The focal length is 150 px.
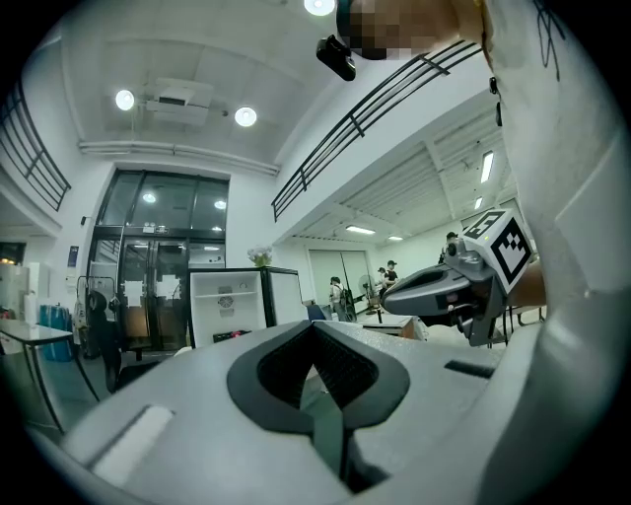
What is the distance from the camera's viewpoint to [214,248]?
329.4 centimetres

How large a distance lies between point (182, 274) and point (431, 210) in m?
6.718

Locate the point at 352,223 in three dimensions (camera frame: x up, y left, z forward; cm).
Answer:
(73.7, -99.7, 394.7)

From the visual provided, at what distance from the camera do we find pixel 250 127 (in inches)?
125.18

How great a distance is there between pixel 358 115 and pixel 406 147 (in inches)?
43.39

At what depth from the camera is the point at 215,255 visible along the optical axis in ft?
10.712

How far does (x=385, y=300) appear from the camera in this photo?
174 mm

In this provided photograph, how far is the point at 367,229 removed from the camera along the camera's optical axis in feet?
14.307

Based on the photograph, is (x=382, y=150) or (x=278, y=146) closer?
(x=382, y=150)

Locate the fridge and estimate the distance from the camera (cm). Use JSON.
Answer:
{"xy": [228, 307], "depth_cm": 84.1}

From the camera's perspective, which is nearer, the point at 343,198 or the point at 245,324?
the point at 245,324

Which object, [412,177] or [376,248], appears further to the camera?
[376,248]

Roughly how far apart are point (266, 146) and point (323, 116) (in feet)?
6.583

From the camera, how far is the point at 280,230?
375.8 centimetres

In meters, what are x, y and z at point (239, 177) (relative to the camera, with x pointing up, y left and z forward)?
(2.154, 2.250, 3.821)

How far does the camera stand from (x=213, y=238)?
3.291m

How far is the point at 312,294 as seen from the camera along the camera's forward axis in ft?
14.242

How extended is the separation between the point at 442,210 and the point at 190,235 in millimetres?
7028
